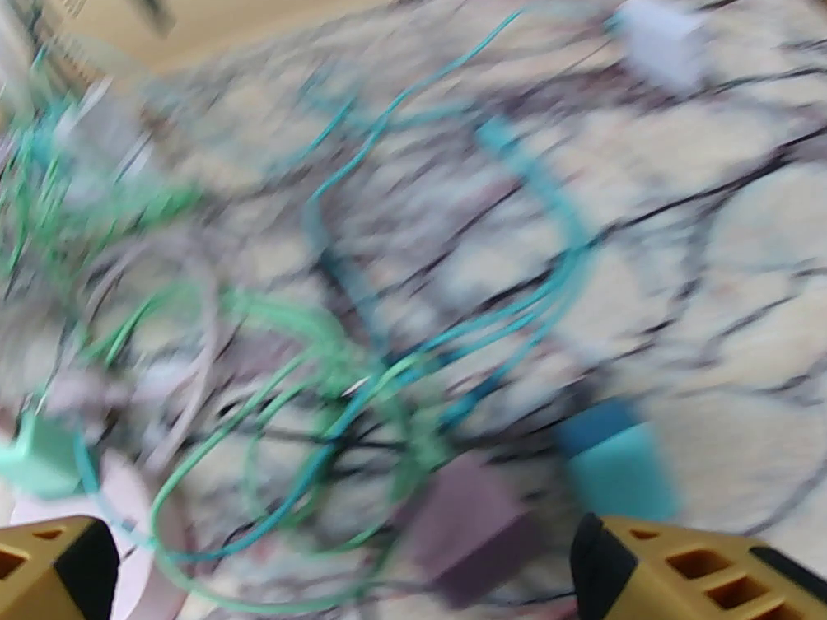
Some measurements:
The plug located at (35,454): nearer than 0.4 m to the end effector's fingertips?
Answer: Yes.
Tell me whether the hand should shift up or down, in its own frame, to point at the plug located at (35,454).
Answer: Down.
